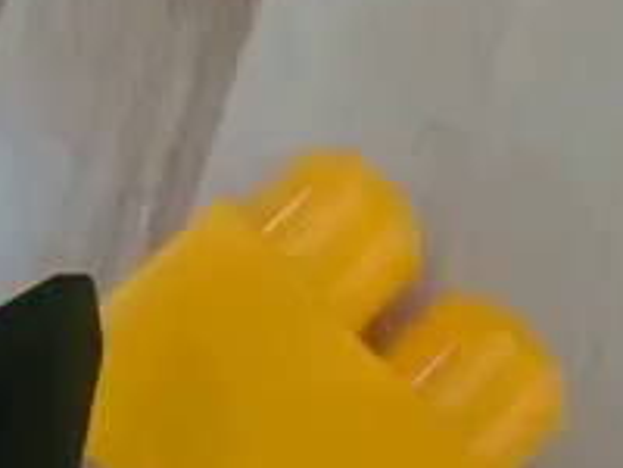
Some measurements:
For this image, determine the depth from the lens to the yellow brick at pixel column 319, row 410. Approximately 143 millimetres.
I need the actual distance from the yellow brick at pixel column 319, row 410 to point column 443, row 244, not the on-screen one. Approximately 51 millimetres.
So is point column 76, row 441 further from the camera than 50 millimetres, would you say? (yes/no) Yes.
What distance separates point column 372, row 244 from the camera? Approximately 150 millimetres.
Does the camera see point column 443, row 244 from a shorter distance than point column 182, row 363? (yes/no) No.
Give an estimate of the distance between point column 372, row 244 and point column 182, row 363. Approximately 32 millimetres.
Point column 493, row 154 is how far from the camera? Approximately 185 millimetres.
